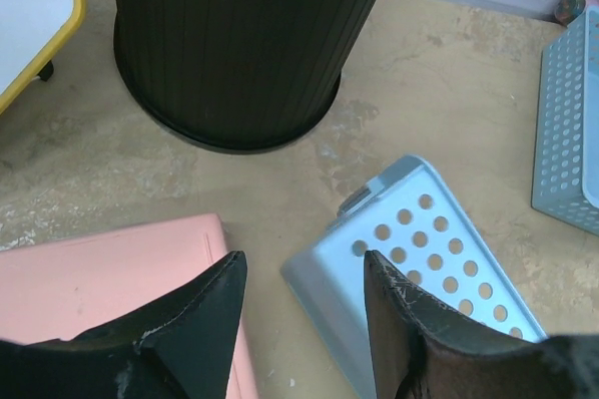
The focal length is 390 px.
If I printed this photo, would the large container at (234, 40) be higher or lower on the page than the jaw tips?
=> higher
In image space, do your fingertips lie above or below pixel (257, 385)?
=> above
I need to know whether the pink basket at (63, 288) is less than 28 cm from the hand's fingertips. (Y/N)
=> Y
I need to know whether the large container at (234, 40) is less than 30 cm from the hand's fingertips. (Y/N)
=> Y
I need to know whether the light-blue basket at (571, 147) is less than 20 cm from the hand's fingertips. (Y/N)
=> N
